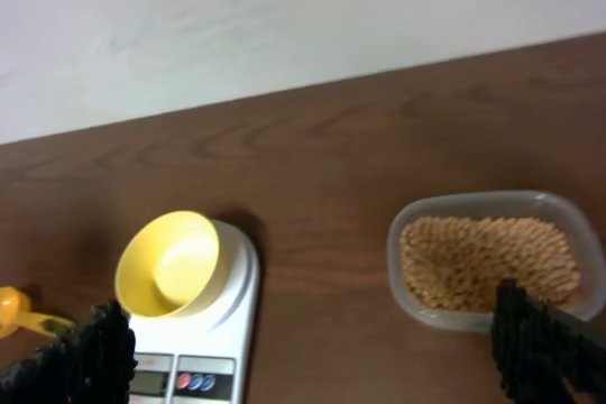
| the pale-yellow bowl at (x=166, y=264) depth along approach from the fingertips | 0.28 m |
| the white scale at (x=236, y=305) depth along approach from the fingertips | 0.24 m |
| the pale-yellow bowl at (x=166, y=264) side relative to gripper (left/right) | left |
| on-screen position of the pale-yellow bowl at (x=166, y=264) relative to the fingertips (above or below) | above |
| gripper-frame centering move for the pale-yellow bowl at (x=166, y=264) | 0.16 m left; 0.17 m down |
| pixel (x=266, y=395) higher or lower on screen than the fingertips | lower |
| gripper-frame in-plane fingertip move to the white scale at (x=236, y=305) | 0.07 m left; 0.19 m down |
